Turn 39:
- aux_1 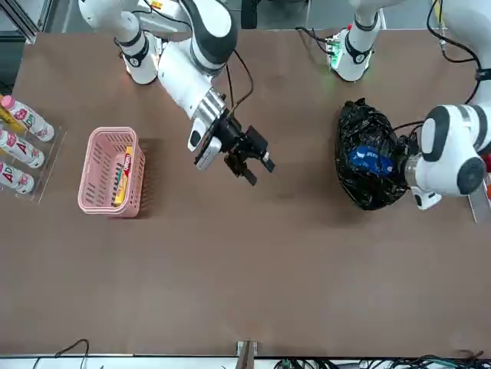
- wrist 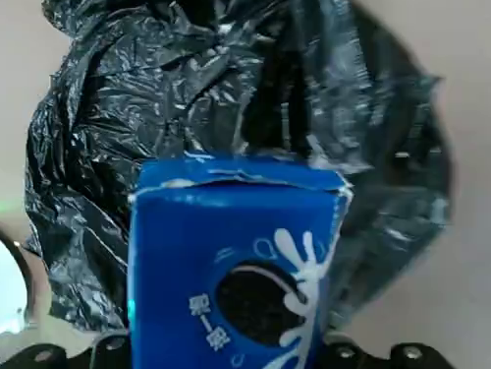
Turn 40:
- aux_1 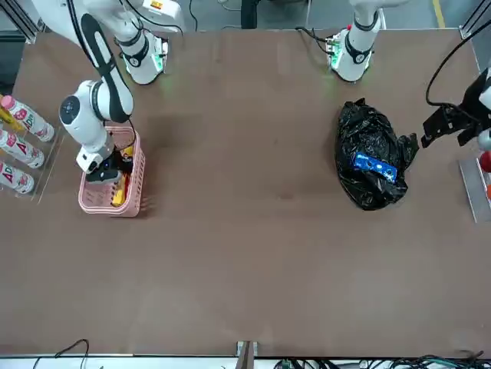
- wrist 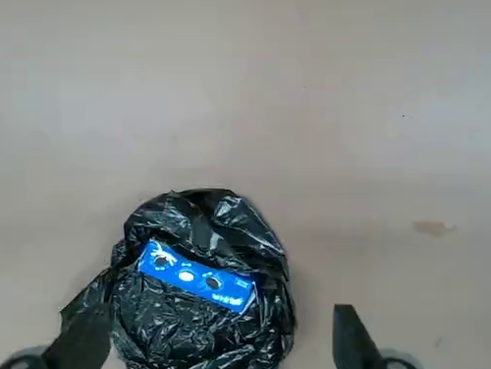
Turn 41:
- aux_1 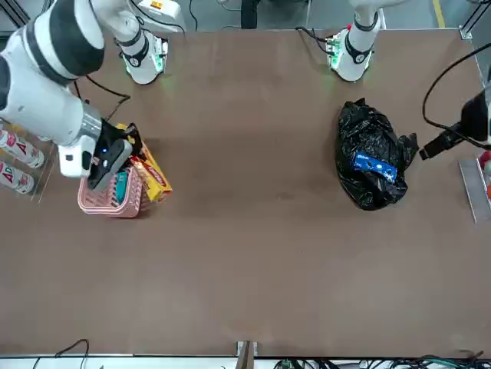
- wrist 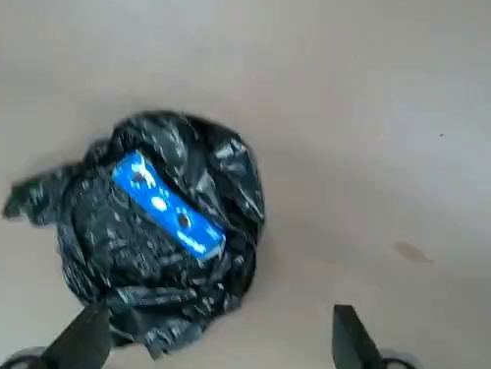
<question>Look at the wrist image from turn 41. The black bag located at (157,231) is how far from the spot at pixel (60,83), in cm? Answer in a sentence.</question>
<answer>Between the spot at pixel (60,83) and the black bag located at (157,231), the distance is 26.4 centimetres.</answer>
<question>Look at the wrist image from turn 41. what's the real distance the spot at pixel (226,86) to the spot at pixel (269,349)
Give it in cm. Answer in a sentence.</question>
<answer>The vector from the spot at pixel (226,86) to the spot at pixel (269,349) has a length of 45.7 centimetres.</answer>
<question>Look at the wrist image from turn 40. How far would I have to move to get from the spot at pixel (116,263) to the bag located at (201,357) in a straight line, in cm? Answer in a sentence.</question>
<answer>Measured in 3D, the distance from the spot at pixel (116,263) to the bag located at (201,357) is 21.9 centimetres.</answer>
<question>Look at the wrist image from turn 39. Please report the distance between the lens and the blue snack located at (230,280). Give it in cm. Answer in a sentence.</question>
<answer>The blue snack located at (230,280) appears at a camera distance of 8.1 centimetres.</answer>
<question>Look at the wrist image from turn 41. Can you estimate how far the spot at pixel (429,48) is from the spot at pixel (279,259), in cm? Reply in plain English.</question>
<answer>Straight-line distance, the spot at pixel (279,259) to the spot at pixel (429,48): 38.6 centimetres.</answer>
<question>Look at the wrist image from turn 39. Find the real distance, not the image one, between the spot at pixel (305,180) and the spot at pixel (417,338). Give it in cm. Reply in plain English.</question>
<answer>Straight-line distance, the spot at pixel (305,180) to the spot at pixel (417,338): 27.6 centimetres.</answer>
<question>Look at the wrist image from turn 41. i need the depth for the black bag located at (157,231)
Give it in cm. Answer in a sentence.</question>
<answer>The black bag located at (157,231) lies at roughly 60.5 centimetres from the camera.</answer>
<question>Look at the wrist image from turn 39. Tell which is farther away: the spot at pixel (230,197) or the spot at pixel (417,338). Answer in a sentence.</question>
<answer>As for the spot at pixel (230,197) and the spot at pixel (417,338), the farther away is the spot at pixel (417,338).</answer>
